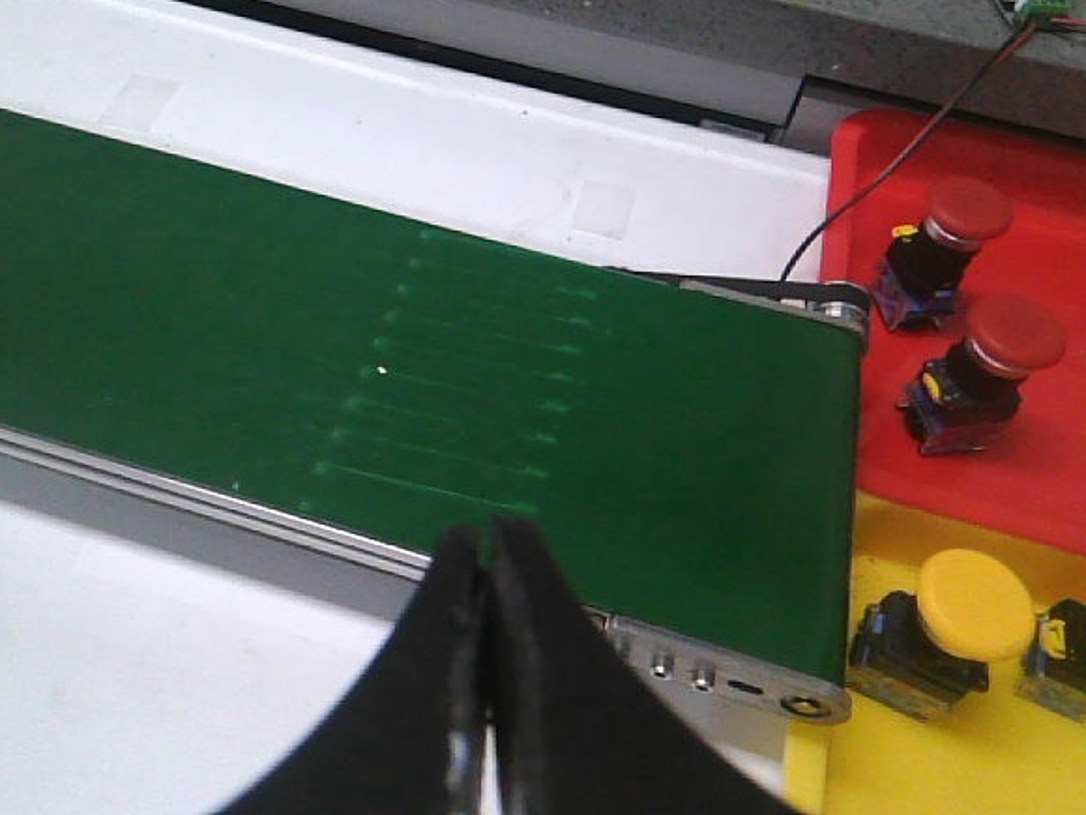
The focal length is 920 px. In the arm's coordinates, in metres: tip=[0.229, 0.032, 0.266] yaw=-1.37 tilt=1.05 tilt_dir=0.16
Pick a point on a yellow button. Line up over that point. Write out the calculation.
Yellow button: at (976, 607)
Where the gripper would land: below the image
Error right in the image ≈ 0.166 m
Error up in the image ≈ 0.077 m
Image right, in the arm's axes = (cos(yaw), sin(yaw)) = (cos(-1.37), sin(-1.37)) = (0.199, -0.980)
Image up, in the arm's axes = (-sin(yaw), cos(yaw)) = (0.980, 0.199)
Move = error right × image right + error up × image up = 0.166 × (0.199, -0.980) + 0.077 × (0.980, 0.199) = (0.108, -0.147) m
Target = tip + move = (0.229, 0.032) + (0.108, -0.147) = (0.337, -0.115) m
Length of the move = √(0.108² + (-0.147)²) = 0.182 m
Lined up before moving (within 0.02 m)? 0.182 ≥ 0.02, so no
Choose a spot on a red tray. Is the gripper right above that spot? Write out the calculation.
Red tray: at (1021, 488)
Where the gripper would land: below the image
Error right in the image ≈ 0.250 m
Error up in the image ≈ 0.164 m
Image right, in the arm's axes = (cos(yaw), sin(yaw)) = (cos(-1.37), sin(-1.37)) = (0.199, -0.980)
Image up, in the arm's axes = (-sin(yaw), cos(yaw)) = (0.980, 0.199)
Move = error right × image right + error up × image up = 0.250 × (0.199, -0.980) + 0.164 × (0.980, 0.199) = (0.210, -0.212) m
Target = tip + move = (0.229, 0.032) + (0.210, -0.212) = (0.439, -0.180) m
Length of the move = √(0.210² + (-0.212)²) = 0.298 m
Lined up (within 0.02 m)? 0.298 ≥ 0.02, so no
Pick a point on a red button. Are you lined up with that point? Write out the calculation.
Red button: at (967, 207)
Where the gripper would land: below the image
Error right in the image ≈ 0.222 m
Error up in the image ≈ 0.261 m
Image right, in the arm's axes = (cos(yaw), sin(yaw)) = (cos(-1.37), sin(-1.37)) = (0.199, -0.980)
Image up, in the arm's axes = (-sin(yaw), cos(yaw)) = (0.980, 0.199)
Move = error right × image right + error up × image up = 0.222 × (0.199, -0.980) + 0.261 × (0.980, 0.199) = (0.300, -0.166) m
Target = tip + move = (0.229, 0.032) + (0.300, -0.166) = (0.529, -0.134) m
Length of the move = √(0.300² + (-0.166)²) = 0.343 m
Lined up (within 0.02 m)? 0.343 ≥ 0.02, so no
